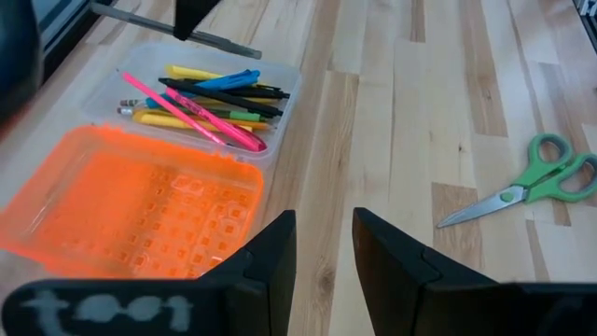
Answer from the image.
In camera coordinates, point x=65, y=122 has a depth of 0.355 meters.
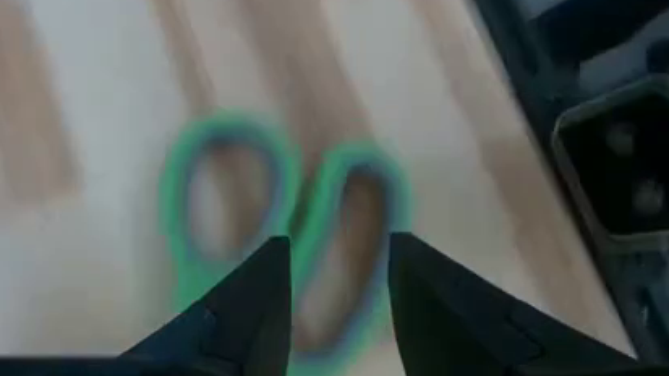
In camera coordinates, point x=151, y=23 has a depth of 0.156 meters.
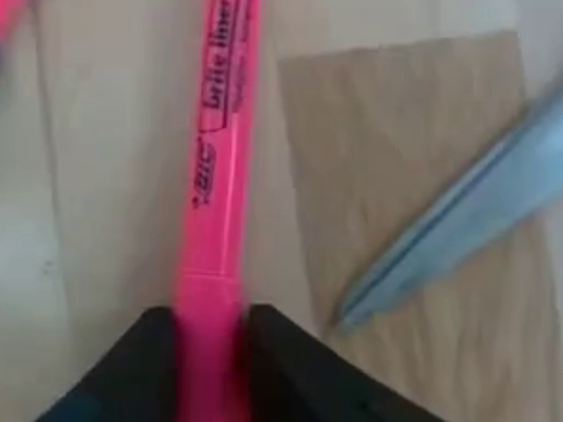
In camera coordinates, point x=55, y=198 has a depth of 0.091 meters.
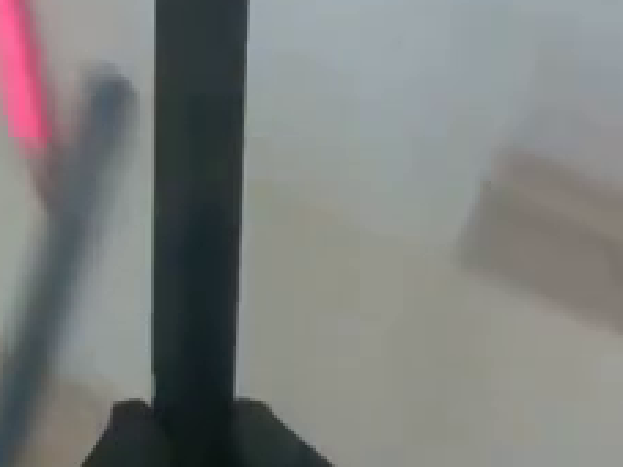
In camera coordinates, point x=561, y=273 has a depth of 0.169 meters.
